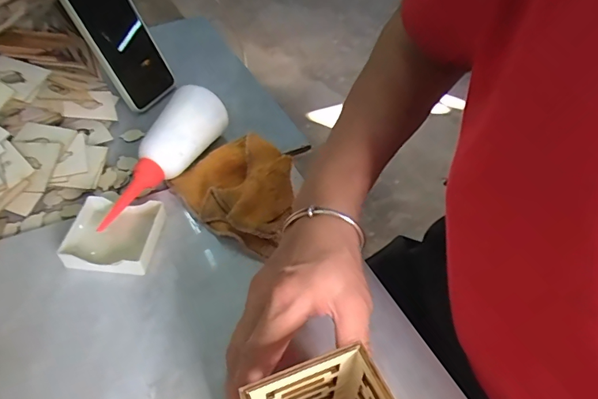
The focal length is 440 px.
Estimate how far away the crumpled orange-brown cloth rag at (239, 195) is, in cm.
40.7
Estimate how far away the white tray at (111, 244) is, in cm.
39.5
